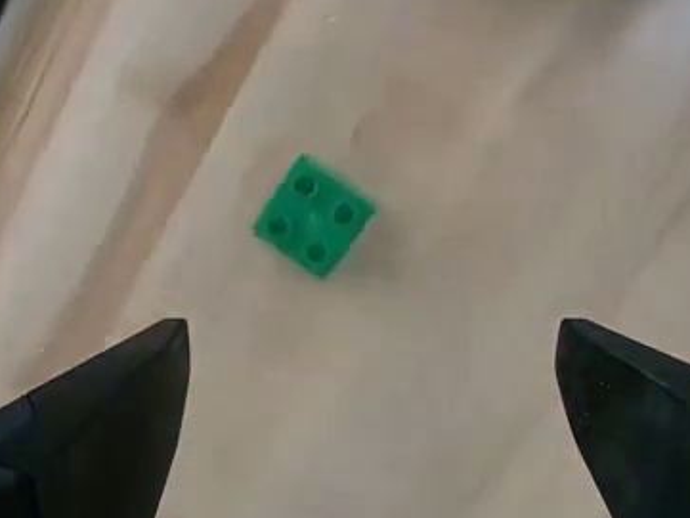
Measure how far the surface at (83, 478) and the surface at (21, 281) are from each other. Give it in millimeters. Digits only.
204
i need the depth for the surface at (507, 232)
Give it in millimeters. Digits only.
224
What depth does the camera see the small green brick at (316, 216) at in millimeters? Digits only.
211
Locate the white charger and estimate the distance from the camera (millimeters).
No white charger in view.
